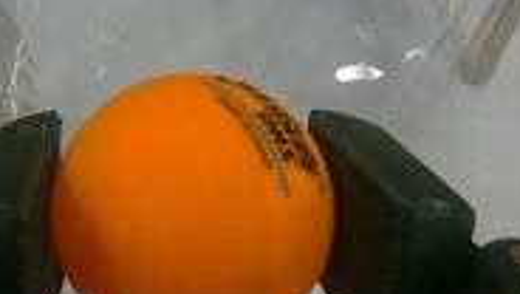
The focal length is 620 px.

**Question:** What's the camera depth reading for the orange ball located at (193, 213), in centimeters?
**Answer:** 8.2 cm

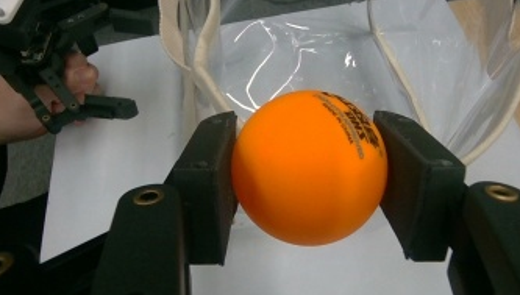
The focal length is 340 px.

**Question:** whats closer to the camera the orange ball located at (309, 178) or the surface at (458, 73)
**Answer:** The orange ball located at (309, 178)

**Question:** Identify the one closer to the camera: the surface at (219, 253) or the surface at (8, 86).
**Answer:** The surface at (219, 253)

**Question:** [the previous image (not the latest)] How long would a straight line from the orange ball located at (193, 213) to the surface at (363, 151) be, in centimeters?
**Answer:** 2.8 cm

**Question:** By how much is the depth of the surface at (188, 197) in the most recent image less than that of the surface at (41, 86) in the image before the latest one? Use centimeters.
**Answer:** 21.9 cm

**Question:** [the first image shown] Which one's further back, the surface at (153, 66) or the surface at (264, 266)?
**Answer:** The surface at (153, 66)

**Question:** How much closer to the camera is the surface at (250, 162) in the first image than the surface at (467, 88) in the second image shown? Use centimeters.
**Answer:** 27.4 cm

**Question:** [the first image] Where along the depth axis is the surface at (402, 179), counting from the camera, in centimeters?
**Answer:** 8.6 cm

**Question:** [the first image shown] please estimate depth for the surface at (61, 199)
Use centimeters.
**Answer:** 8.7 cm

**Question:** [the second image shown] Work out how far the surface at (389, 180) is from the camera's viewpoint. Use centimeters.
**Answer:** 9.2 cm

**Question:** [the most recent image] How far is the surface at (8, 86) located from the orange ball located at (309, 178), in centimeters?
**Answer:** 35.4 cm

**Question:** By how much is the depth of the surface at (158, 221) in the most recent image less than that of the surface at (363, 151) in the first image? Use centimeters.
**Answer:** 2.8 cm

